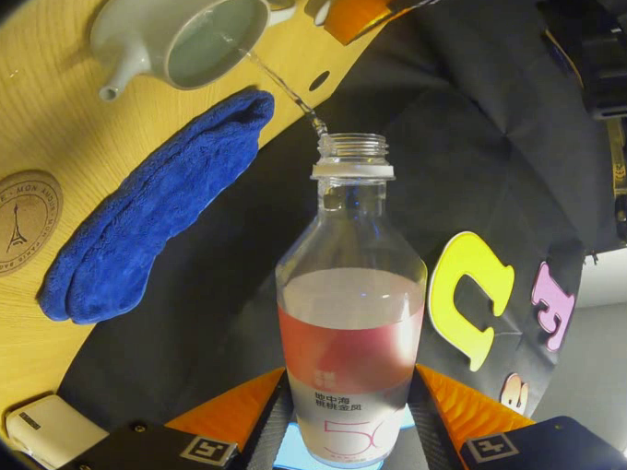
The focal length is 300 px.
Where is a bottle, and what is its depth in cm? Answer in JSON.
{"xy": [351, 271], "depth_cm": 9.3}
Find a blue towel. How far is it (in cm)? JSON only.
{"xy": [98, 276], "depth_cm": 22.5}
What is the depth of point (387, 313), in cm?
9.3
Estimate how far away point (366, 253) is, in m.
0.096
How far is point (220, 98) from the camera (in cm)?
26.8
